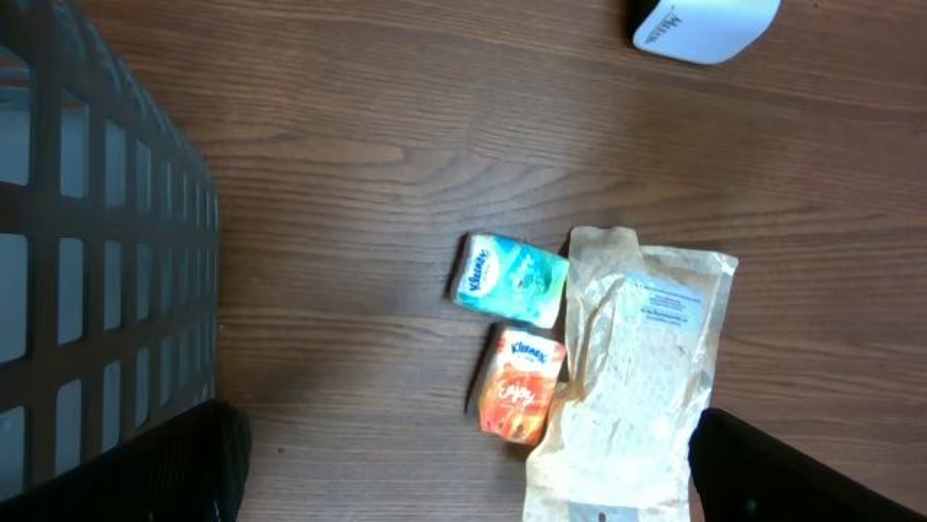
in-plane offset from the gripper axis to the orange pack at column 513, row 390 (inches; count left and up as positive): [-1.3, -6.1]
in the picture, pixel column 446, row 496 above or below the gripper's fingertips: below
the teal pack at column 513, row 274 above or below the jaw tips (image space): above
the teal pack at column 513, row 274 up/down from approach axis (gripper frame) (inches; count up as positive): -3.1
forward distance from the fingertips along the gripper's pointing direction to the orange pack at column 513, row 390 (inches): 7.4
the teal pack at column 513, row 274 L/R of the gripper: right
